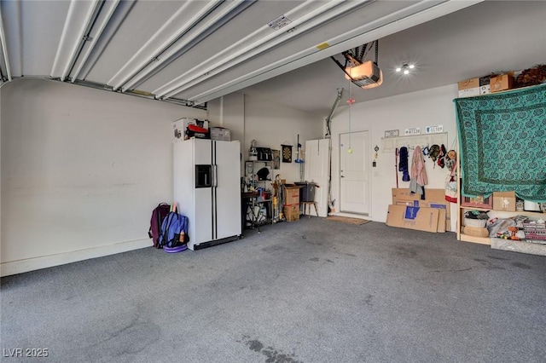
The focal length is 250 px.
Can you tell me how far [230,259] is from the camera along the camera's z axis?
367 centimetres

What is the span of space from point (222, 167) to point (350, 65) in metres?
2.59

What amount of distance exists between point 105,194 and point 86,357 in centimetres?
271

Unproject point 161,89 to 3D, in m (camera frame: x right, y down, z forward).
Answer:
(-1.72, -1.43, 3.87)

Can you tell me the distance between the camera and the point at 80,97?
12.0 ft

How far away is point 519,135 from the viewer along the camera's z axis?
13.2ft

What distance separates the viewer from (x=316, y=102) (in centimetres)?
625

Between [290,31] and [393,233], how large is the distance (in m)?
4.36

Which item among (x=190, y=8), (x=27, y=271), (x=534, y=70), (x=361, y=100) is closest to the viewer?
(x=190, y=8)

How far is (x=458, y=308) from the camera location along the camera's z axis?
92.1 inches

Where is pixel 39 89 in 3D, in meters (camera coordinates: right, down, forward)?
(-3.15, -1.24, 3.39)

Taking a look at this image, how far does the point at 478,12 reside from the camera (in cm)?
272

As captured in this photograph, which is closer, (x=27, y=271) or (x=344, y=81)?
(x=27, y=271)

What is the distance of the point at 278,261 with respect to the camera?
3576 mm

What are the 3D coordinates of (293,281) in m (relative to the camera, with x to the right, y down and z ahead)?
(0.23, 1.17, 2.94)

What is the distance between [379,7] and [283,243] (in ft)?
11.6

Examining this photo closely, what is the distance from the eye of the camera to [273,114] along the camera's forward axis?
6.39 m

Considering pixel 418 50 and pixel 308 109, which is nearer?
pixel 418 50

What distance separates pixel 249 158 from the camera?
578cm

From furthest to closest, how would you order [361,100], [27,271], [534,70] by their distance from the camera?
[361,100] → [534,70] → [27,271]

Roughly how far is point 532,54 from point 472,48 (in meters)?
1.08

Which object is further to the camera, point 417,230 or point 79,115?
point 417,230

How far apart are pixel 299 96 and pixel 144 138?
3.37 meters
